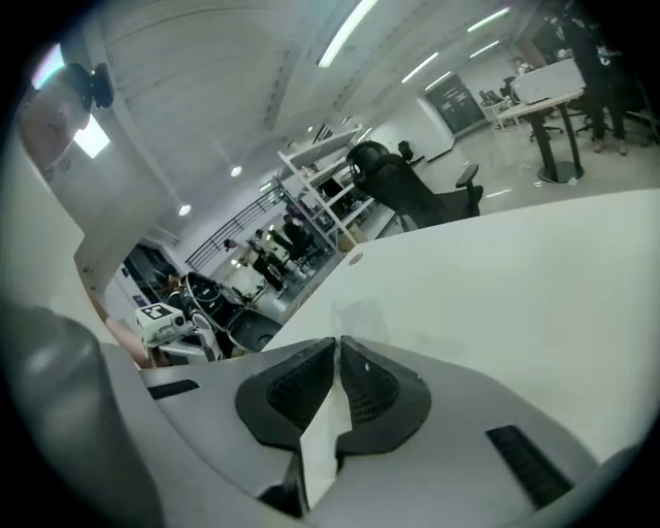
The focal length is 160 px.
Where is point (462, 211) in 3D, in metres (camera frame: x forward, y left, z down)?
(0.746, -0.733, -0.300)

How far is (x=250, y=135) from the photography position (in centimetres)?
211.8

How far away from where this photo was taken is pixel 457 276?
0.186 metres

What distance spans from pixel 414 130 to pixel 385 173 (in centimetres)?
592.0

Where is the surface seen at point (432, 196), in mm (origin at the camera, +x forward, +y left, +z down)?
(711, -501, -351)

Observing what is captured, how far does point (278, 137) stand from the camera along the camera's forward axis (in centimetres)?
271.4

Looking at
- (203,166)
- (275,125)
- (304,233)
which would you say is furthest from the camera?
(304,233)

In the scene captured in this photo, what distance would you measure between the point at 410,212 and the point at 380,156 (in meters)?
0.377

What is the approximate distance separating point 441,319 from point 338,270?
15.36 inches

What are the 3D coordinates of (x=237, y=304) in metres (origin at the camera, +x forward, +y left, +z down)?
(0.840, 0.608, 0.256)

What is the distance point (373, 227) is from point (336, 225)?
0.902 meters

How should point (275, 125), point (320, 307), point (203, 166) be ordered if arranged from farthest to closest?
point (275, 125) > point (203, 166) > point (320, 307)

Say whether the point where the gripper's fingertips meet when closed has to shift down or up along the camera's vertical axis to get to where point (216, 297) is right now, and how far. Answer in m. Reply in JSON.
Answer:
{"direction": "down", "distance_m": 0.145}

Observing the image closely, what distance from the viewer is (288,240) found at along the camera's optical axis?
11.375 feet

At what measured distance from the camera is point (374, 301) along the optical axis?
27.9cm

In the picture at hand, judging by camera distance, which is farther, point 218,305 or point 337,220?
point 337,220

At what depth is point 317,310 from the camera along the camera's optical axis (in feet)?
1.351

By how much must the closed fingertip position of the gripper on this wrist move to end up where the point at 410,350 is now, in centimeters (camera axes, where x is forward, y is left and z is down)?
(5.4, -9.4, 5.0)

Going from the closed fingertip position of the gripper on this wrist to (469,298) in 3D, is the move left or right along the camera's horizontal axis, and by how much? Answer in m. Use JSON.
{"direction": "right", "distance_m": 0.165}

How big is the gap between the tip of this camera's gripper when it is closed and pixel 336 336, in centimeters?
18.9

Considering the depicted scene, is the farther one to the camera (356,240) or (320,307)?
(356,240)

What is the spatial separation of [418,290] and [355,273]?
0.705ft

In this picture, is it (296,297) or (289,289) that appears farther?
(289,289)

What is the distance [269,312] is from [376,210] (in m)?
3.227

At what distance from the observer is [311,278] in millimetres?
2685

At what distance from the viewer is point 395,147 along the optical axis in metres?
5.030

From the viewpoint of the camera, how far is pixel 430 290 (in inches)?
8.14
